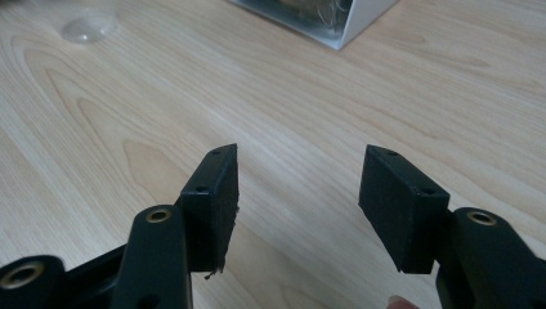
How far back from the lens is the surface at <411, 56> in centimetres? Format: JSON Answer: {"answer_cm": 22}
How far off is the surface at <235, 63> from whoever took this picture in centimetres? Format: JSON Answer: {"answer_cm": 22}
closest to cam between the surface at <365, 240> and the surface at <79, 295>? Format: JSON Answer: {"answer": "surface at <79, 295>"}
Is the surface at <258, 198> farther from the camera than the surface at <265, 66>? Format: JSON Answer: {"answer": false}
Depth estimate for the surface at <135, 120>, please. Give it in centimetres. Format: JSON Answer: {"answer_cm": 19}
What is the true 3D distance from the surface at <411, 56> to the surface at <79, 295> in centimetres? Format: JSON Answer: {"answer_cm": 25}
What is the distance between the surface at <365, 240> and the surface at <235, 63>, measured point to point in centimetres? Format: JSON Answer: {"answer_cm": 16}
